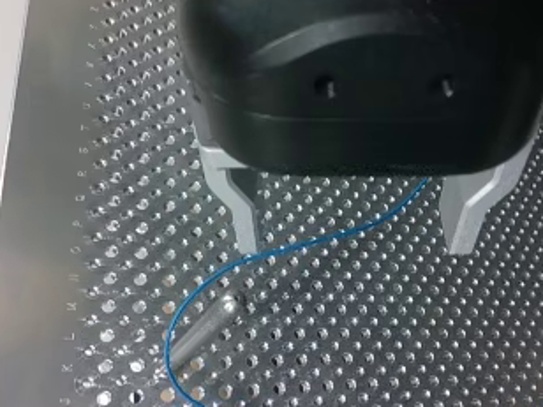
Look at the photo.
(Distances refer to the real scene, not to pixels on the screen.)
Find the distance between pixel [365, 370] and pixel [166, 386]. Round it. 16 centimetres
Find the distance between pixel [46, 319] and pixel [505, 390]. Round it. 38 centimetres
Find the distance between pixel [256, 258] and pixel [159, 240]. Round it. 7 centimetres
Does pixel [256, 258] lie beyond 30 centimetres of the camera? yes
